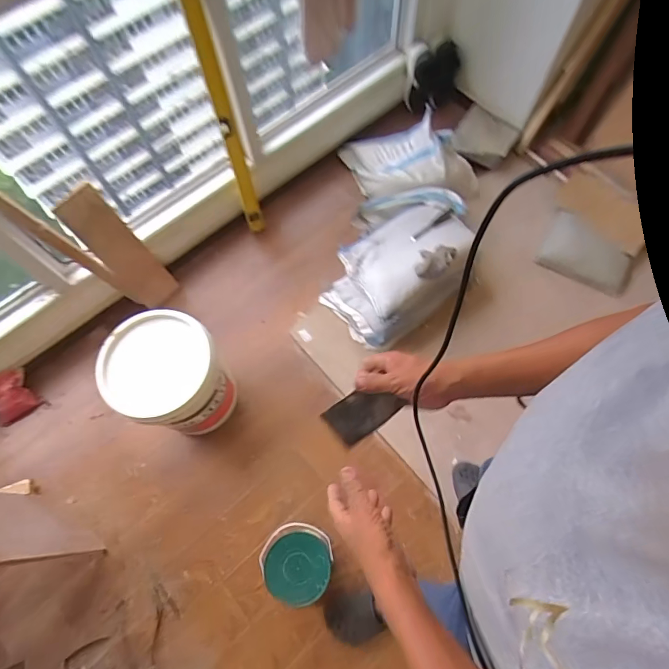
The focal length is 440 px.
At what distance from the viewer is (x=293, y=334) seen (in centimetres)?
152.8

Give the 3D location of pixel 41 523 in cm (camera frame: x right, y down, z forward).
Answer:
(-76.0, 49.0, 113.0)

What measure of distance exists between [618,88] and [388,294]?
1233 millimetres

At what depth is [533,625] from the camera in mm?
213

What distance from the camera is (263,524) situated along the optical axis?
1.321 meters

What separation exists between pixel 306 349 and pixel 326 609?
0.775 metres

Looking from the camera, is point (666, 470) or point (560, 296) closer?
point (666, 470)

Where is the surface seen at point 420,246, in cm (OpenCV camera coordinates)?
(27.6, -28.3, 139.9)

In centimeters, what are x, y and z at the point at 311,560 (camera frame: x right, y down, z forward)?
(-5.9, 57.6, 111.1)

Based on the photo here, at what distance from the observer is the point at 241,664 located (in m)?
1.183

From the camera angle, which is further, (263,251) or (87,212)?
(263,251)

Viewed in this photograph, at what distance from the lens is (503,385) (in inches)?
21.92

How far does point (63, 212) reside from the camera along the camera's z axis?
1.254m

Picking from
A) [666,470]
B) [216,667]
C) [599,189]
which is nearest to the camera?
[666,470]

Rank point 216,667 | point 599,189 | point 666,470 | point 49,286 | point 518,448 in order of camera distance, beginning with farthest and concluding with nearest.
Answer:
point 599,189, point 49,286, point 216,667, point 518,448, point 666,470

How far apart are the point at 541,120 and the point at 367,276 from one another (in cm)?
97.5

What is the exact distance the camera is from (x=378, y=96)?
5.725 ft

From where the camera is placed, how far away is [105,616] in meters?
1.239

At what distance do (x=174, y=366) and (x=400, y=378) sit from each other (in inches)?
29.82

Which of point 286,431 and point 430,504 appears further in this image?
point 286,431

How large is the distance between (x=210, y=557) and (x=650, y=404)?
1337 millimetres

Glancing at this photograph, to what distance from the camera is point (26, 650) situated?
3.791ft

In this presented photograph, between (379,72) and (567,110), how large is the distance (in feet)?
2.423
